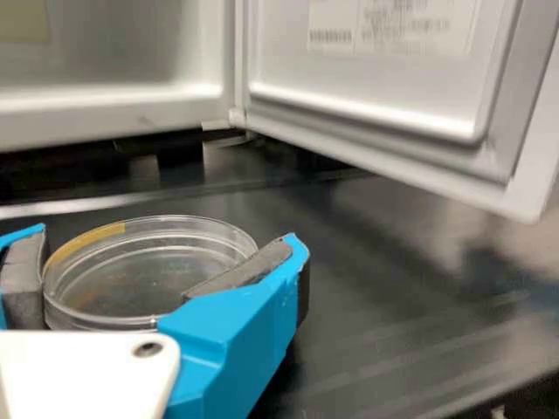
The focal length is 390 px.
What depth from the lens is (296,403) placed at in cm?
16.0

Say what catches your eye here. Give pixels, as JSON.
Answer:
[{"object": "dish", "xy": [144, 279]}]

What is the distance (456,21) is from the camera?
0.829 feet

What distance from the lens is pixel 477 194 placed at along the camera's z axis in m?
0.262

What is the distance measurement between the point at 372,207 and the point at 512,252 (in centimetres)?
11.4

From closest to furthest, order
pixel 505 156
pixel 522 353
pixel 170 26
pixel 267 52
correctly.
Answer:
pixel 522 353
pixel 505 156
pixel 267 52
pixel 170 26

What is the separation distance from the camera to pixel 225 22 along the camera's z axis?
1.484 feet

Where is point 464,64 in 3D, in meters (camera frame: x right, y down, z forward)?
(0.121, -0.091, 0.253)

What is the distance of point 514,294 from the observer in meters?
0.237

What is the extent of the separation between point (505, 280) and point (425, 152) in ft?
0.331

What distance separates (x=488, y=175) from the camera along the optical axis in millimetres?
252

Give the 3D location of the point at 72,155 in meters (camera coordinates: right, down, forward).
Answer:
(-0.193, -0.048, 0.375)

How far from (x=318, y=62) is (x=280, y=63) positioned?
0.197 ft

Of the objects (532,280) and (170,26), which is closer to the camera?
(532,280)

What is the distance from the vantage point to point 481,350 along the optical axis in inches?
7.55

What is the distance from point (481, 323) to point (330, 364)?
0.090 metres

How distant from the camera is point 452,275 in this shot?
255mm

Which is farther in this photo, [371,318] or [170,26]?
[170,26]
